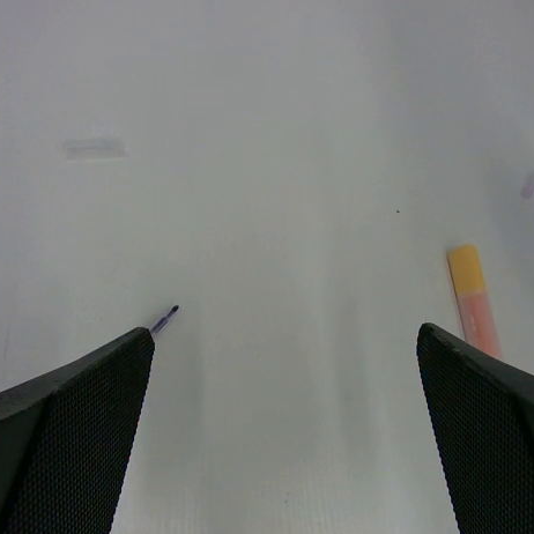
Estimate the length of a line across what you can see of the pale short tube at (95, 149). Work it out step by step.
Physical size: about 4.6 cm
Endpoints: (61, 149), (125, 149)
Apparent size = 125 - 61 = 64 px
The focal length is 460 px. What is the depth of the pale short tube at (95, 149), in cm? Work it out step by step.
Distance = focal length * physical size / apparent size = 460 * 4.6 / 64 = 33.1 cm
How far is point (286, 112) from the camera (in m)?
0.409
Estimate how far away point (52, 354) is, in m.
0.285
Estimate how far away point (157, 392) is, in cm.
29.3
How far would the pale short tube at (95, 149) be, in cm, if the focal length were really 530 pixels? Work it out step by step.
Distance = focal length * physical size / apparent size = 530 * 4.6 / 64 = 38.1 cm
